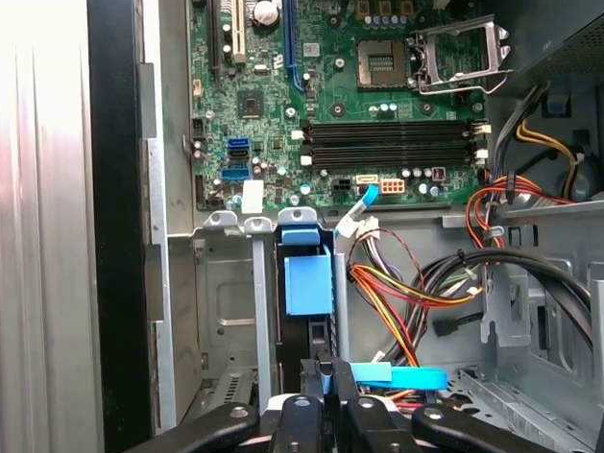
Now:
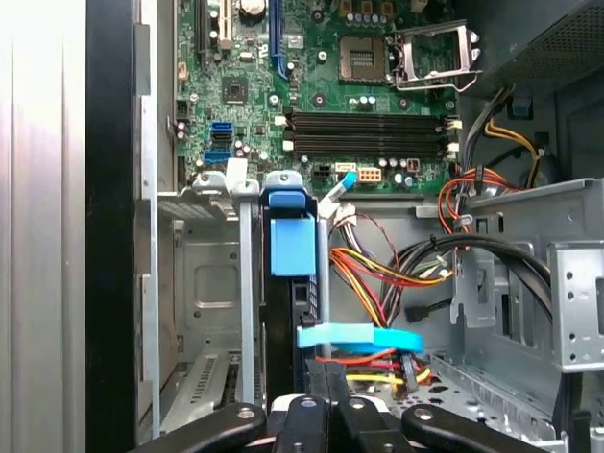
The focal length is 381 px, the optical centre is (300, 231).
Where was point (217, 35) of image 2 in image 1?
[230, 48]
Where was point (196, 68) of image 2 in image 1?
[211, 84]
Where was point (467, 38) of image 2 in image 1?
[495, 35]
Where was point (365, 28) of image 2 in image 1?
[384, 30]
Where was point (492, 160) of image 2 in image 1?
[525, 163]
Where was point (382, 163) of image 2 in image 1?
[405, 173]
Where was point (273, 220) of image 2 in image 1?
[286, 258]
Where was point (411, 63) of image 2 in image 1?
[434, 65]
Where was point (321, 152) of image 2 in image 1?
[341, 164]
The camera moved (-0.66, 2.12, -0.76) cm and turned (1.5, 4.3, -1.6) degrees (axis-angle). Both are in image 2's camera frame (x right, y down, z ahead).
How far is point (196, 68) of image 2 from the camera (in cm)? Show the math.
In image 1: (211, 84)
Lens distortion: small
Without the rotation = (211, 84) rotated by (-1.5, -4.3, 1.6) degrees = (185, 90)
Disparity in y = 90 - 68 = 22 px
Pixels from centre = 90 - 231 = -141 px
Depth = (focal length * move down - pixels from centre * move ahead) / disparity = (381 * 2.12 - (-141) * (-0.76)) / 22 = (807.72 - 107.16) / 22 = 700.56 / 22 = 31.8 cm
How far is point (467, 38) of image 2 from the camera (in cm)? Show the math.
In image 1: (495, 35)
Lens distortion: small
Without the rotation = (495, 35) rotated by (-1.5, -4.3, 1.6) degrees = (463, 59)
Disparity in y = 59 - 38 = 21 px
Pixels from centre = 59 - 231 = -172 px
Depth = (focal length * move down - pixels from centre * move ahead) / disparity = (381 * 2.12 - (-172) * (-0.76)) / 21 = (807.72 - 130.72) / 21 = 677 / 21 = 32.2 cm
